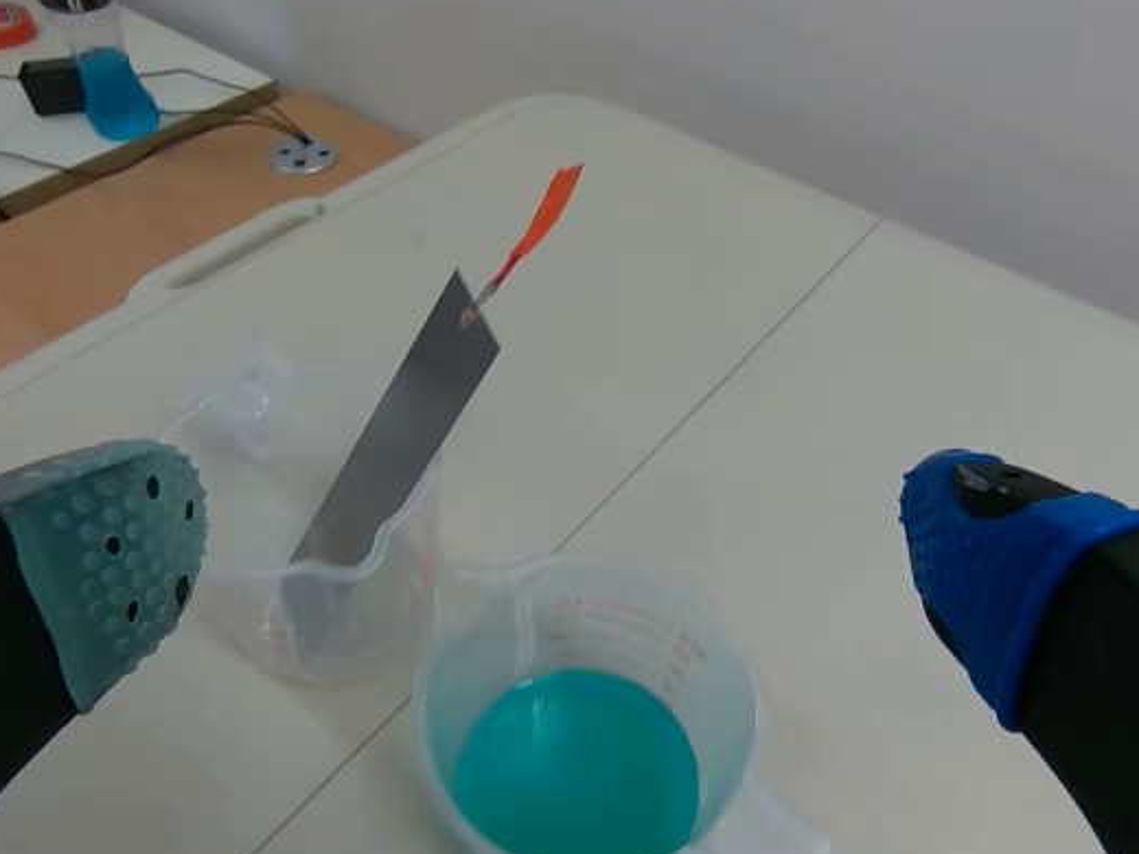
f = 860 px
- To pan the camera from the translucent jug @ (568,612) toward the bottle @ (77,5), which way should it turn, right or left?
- left
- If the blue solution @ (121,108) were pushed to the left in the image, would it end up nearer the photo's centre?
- no
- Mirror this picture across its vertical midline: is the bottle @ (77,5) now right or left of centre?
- right
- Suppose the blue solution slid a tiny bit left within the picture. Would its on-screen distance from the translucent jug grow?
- yes
